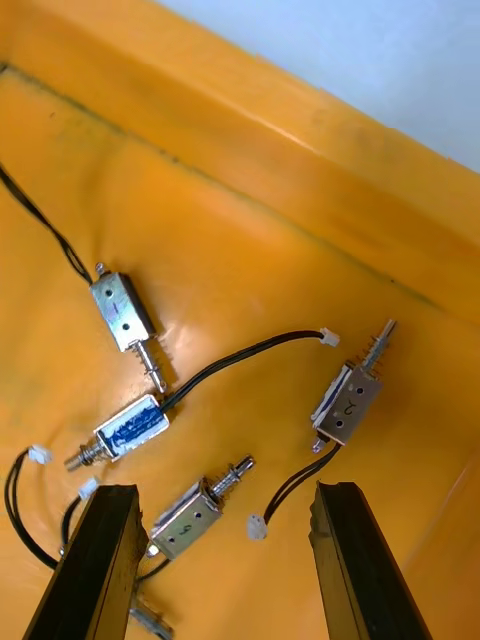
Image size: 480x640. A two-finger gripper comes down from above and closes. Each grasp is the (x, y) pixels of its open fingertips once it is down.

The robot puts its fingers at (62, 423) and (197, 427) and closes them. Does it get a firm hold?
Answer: Yes

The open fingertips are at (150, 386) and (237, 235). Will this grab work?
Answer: No

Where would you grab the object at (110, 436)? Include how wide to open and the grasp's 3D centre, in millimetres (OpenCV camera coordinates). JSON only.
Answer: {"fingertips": [[96, 359], [221, 439]], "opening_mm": 64, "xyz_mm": [-31, 38, 168]}

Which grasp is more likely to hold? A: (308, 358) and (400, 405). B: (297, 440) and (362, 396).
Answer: A

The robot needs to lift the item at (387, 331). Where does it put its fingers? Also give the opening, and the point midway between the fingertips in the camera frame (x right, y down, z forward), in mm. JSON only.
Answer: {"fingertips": [[322, 351], [396, 398]], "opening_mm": 36, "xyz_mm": [54, 27, 163]}

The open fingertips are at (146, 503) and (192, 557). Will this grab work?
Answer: Yes

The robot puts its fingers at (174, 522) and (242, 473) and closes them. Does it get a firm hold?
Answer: No

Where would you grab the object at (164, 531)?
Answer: [[180, 465], [235, 531]]

